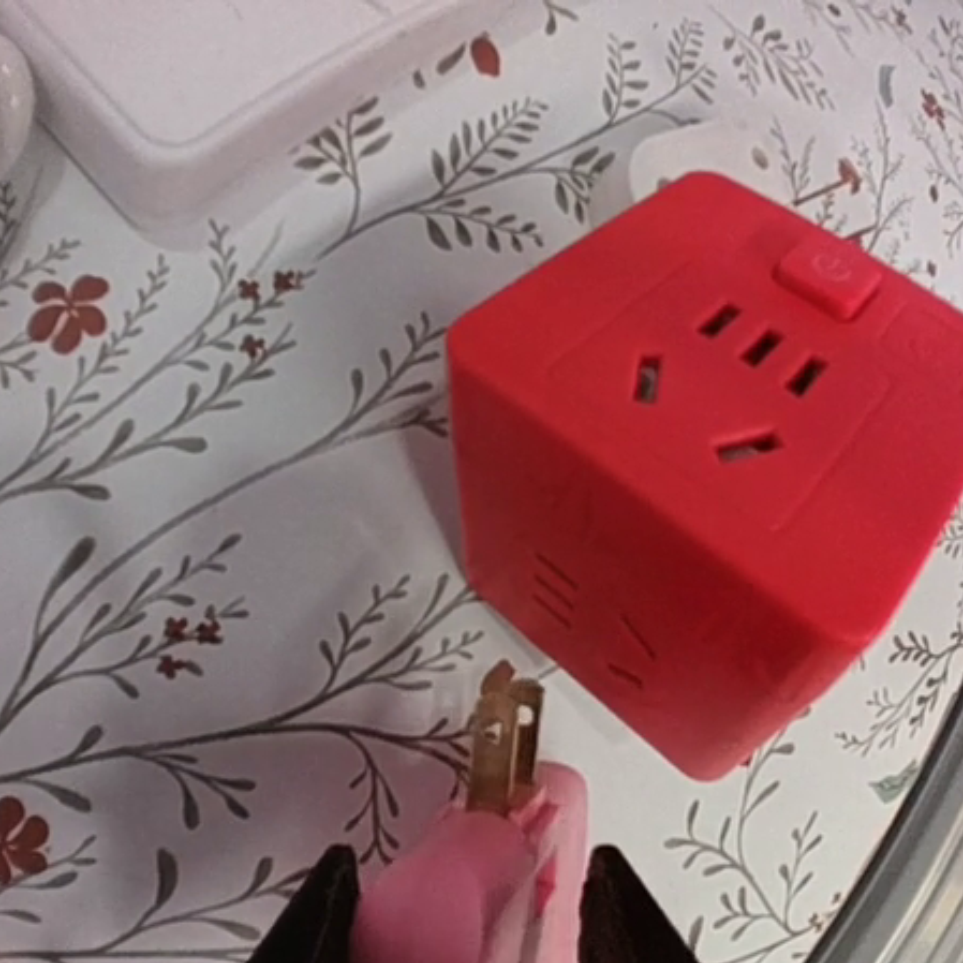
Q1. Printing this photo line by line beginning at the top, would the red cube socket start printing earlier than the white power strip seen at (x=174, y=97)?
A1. No.

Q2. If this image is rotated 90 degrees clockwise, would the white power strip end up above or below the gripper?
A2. Above.

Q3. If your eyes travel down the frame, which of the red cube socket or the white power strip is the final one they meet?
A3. The red cube socket.

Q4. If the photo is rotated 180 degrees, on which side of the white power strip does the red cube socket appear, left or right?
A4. Left.

